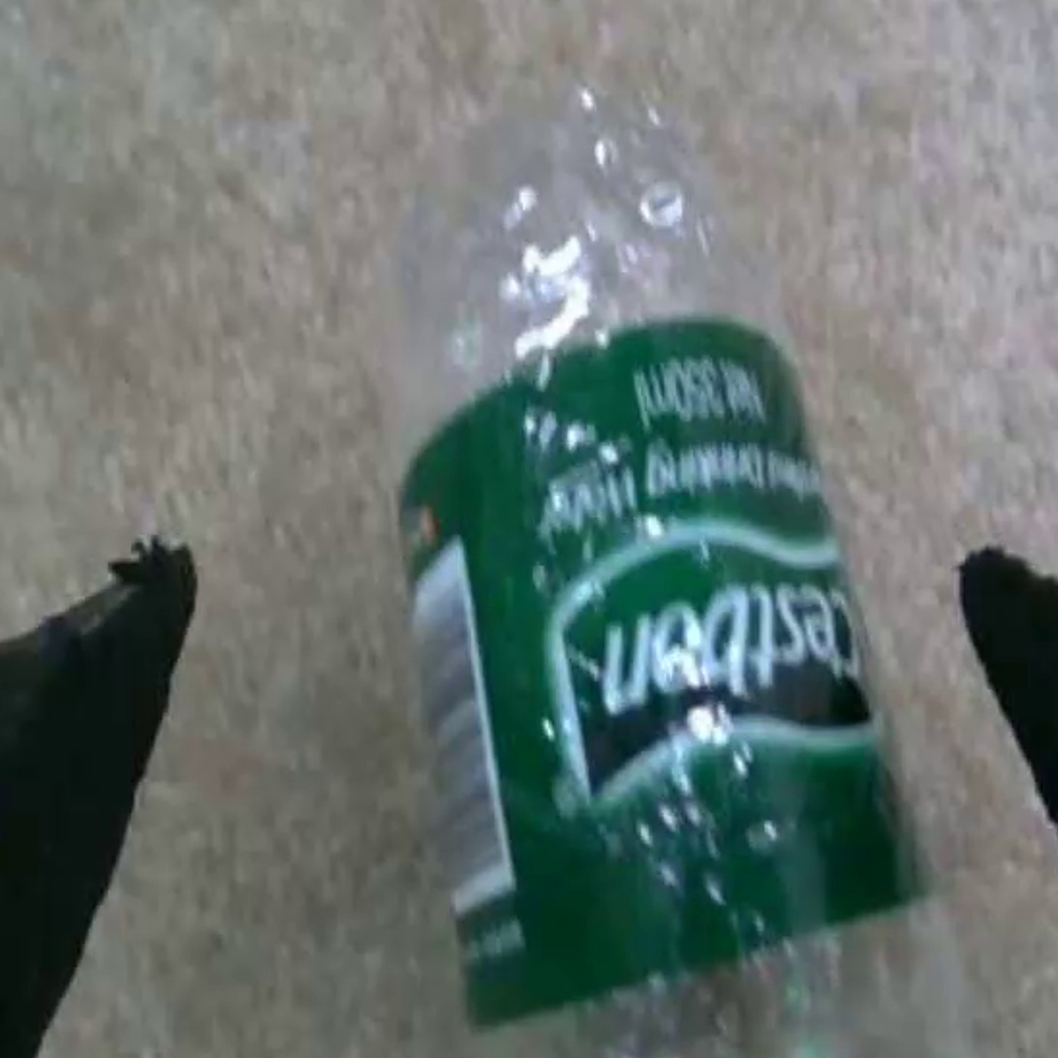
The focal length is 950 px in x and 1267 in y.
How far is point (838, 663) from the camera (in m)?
0.106
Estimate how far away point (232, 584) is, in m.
0.167
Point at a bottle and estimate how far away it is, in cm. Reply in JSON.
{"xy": [717, 989], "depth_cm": 9.7}
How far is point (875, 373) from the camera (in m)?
0.194
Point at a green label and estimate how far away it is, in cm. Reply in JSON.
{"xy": [667, 796], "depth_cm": 9.9}
